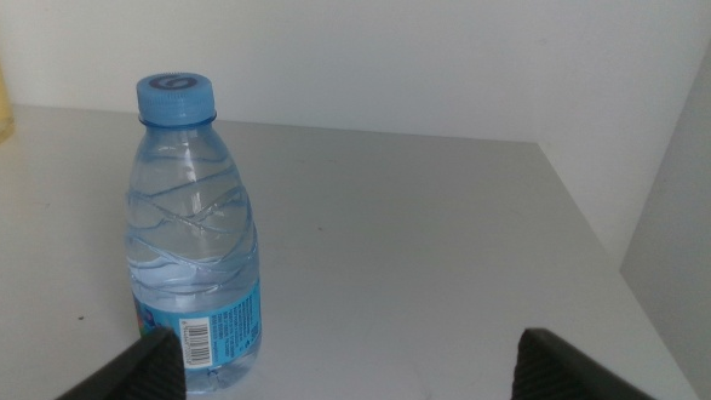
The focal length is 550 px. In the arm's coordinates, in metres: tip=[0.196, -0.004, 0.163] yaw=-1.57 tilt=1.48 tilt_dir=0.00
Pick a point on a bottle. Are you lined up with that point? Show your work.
Bottle: pixel (190, 241)
Where the gripper would land, going straight down: below the picture
Error right in the picture ≈ -0.064 m
Error up in the picture ≈ 0.122 m
Picture right, in the arm's axes = (cos(yaw), sin(yaw)) = (cos(-1.57), sin(-1.57)) = (0.001, -1.000)
Picture up, in the arm's axes = (-sin(yaw), cos(yaw)) = (1.000, 0.001)
Move = error right · picture right + error up · picture up = -0.064 · (0.001, -1.000) + 0.122 · (1.000, 0.001) = (0.122, 0.064) m
Goal = tip + move = (0.196, -0.004) + (0.122, 0.064) = (0.318, 0.060) m
Length of the move = √(0.122² + 0.064²) = 0.138 m
Lined up (within 0.02 m)? 0.138 ≥ 0.02, so no
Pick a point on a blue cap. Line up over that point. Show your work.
Blue cap: pixel (176, 104)
Where the gripper would land, going straight down: below the picture
Error right in the picture ≈ -0.064 m
Error up in the picture ≈ 0.120 m
Picture right, in the arm's axes = (cos(yaw), sin(yaw)) = (cos(-1.57), sin(-1.57)) = (0.001, -1.000)
Picture up, in the arm's axes = (-sin(yaw), cos(yaw)) = (1.000, 0.001)
Move = error right · picture right + error up · picture up = -0.064 · (0.001, -1.000) + 0.120 · (1.000, 0.001) = (0.120, 0.064) m
Goal = tip + move = (0.196, -0.004) + (0.120, 0.064) = (0.316, 0.060) m
Length of the move = √(0.120² + 0.064²) = 0.136 m
Lined up to begin with (within 0.02 m)? 0.136 ≥ 0.02, so no
